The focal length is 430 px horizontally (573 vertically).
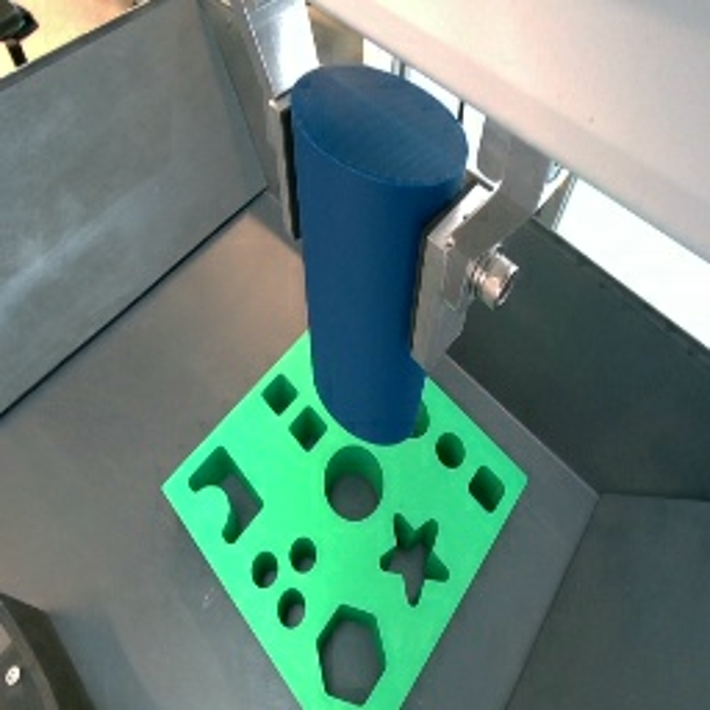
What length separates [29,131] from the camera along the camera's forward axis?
45.7 centimetres

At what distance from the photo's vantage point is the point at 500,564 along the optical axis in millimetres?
401

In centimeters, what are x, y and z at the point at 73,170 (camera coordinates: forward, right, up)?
(48.0, -30.6, 15.5)

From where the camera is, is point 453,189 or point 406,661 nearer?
point 453,189

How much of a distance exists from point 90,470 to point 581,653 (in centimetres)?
46.3

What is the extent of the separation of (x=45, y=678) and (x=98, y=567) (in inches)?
3.52

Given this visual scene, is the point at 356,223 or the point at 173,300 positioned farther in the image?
the point at 173,300

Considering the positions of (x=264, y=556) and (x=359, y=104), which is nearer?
(x=359, y=104)

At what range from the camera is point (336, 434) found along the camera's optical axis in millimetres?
399

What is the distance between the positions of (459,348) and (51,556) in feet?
1.419

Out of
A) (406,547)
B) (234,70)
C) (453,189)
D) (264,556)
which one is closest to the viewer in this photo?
(453,189)

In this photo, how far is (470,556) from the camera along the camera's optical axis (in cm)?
35.5

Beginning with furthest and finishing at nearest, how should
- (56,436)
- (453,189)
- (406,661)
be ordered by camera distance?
(56,436), (406,661), (453,189)

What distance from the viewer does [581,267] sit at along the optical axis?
1.205 ft

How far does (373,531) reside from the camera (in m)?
0.362

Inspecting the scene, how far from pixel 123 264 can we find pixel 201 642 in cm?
33.0

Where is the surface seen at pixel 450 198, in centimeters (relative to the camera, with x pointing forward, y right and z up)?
(12.1, 2.9, 3.3)

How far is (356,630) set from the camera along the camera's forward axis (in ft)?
1.219

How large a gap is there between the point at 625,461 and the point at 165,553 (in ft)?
1.423

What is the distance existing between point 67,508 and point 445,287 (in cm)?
43.7

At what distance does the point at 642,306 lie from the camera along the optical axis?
0.345 meters

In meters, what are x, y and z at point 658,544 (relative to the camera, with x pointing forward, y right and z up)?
(0.362, 0.264, -0.121)

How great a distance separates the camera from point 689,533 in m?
0.354
